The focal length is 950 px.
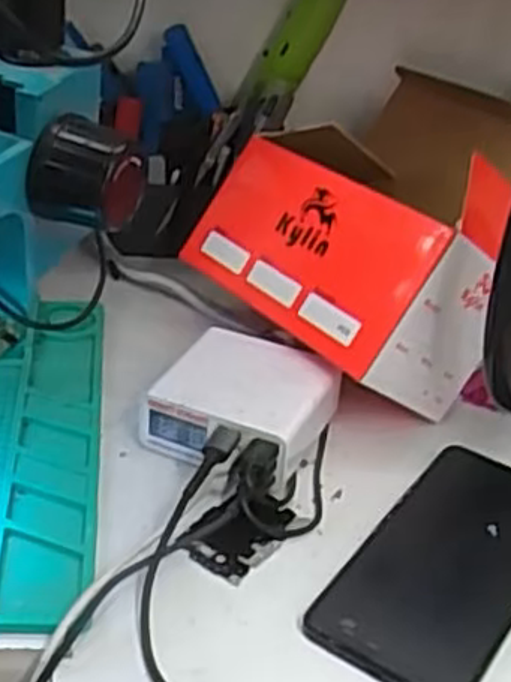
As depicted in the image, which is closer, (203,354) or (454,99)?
(203,354)

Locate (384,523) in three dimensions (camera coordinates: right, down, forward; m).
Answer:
(0.064, 0.093, 0.495)

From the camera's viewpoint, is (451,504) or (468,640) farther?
(451,504)

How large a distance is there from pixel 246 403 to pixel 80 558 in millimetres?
122

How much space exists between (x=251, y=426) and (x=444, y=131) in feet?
0.905

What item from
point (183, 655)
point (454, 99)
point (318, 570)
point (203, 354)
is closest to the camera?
point (183, 655)

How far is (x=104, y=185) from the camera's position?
1.403 feet

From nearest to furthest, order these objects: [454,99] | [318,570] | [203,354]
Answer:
[318,570]
[203,354]
[454,99]

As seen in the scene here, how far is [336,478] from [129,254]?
287mm

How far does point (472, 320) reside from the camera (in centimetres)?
55.7

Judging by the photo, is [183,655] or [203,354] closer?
[183,655]

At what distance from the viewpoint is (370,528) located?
0.495 meters

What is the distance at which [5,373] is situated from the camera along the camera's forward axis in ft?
1.888

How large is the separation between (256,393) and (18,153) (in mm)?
185

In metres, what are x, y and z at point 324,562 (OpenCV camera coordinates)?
(0.033, 0.108, 0.472)

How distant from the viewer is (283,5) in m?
0.737

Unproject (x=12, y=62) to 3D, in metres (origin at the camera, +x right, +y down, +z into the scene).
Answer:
(-0.118, -0.135, 0.447)

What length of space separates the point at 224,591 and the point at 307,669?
0.055 metres

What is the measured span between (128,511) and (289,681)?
120 millimetres

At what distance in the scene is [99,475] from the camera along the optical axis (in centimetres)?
51.1

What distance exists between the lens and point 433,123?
655 mm

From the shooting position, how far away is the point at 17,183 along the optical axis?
42.7 centimetres

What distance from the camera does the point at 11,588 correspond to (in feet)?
1.410
